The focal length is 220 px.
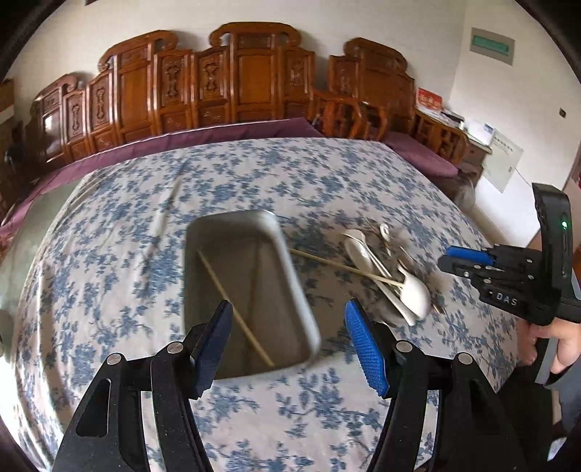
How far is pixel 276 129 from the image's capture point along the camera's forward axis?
1.012m

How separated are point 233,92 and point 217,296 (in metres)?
1.191

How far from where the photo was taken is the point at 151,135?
986 mm

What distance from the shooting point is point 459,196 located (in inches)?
54.18

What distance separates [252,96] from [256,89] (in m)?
0.051

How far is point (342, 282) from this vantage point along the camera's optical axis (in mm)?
300

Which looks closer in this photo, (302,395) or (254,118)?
(302,395)

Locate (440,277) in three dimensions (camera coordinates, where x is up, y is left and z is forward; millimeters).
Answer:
(-52, -255, 315)

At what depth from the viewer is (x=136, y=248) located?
30.4 centimetres

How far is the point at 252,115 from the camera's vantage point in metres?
1.103

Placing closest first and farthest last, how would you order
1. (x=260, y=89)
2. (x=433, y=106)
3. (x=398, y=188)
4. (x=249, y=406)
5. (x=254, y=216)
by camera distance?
1. (x=249, y=406)
2. (x=254, y=216)
3. (x=398, y=188)
4. (x=260, y=89)
5. (x=433, y=106)

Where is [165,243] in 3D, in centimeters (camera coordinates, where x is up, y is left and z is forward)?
(0.6, 20.0, 31.8)

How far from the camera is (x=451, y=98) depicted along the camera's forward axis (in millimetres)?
1279

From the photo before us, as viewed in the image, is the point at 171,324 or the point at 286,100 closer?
the point at 171,324

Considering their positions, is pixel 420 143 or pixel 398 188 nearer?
pixel 398 188

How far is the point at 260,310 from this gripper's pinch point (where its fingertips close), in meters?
0.140

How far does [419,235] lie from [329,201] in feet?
0.636

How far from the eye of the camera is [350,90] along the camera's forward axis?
113.3 cm

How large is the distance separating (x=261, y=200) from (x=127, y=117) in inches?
46.92

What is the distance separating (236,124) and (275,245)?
3.333 ft

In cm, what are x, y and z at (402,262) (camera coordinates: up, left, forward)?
(-2.5, -18.4, 33.1)

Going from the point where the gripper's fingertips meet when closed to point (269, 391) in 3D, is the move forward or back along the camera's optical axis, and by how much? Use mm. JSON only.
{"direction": "forward", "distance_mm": 65}

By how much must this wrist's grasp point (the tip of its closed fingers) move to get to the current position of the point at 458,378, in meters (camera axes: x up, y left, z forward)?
(-0.013, -0.061, -0.078)

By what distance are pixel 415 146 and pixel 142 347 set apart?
1.469 meters

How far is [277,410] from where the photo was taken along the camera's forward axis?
18.2 centimetres

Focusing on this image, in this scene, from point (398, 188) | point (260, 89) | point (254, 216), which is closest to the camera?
point (254, 216)

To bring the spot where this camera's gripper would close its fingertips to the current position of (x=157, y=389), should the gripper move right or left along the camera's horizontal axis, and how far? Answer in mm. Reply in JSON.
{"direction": "left", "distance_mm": 42}
